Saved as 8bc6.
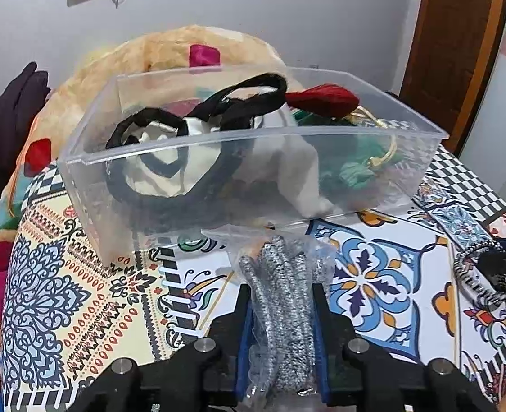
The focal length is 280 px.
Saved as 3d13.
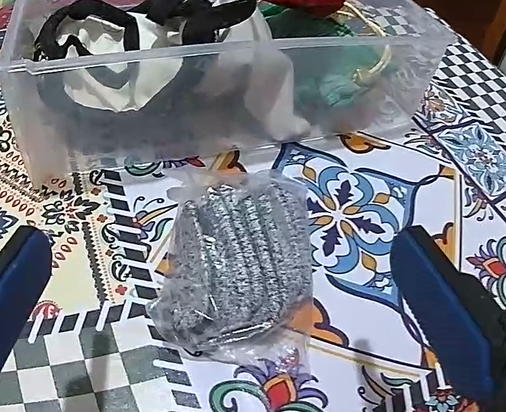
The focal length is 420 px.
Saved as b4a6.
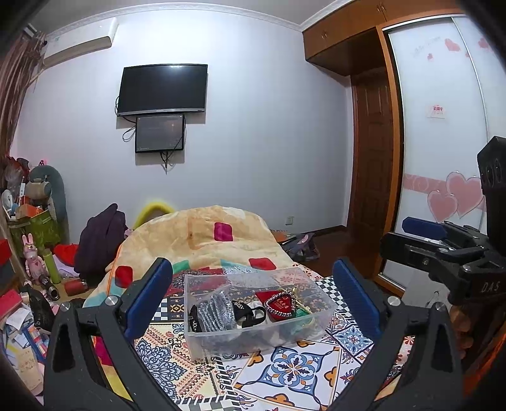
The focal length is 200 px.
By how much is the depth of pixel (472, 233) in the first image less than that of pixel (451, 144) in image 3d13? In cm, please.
7.3 cm
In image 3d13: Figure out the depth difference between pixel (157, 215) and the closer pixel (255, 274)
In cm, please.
around 4.0 cm
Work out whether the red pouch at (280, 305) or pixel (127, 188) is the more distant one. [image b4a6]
pixel (127, 188)
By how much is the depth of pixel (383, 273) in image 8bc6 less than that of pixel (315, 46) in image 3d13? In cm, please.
2.7 cm
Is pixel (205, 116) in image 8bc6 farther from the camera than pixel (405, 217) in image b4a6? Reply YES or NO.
NO
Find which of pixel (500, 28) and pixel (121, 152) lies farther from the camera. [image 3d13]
pixel (500, 28)
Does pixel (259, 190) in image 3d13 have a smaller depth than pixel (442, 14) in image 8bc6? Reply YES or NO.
YES
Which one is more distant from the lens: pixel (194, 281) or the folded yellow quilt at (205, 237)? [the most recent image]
the folded yellow quilt at (205, 237)
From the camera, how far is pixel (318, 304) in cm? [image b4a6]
around 32.7 cm
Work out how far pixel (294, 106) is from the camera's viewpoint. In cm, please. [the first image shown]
around 17.7 cm
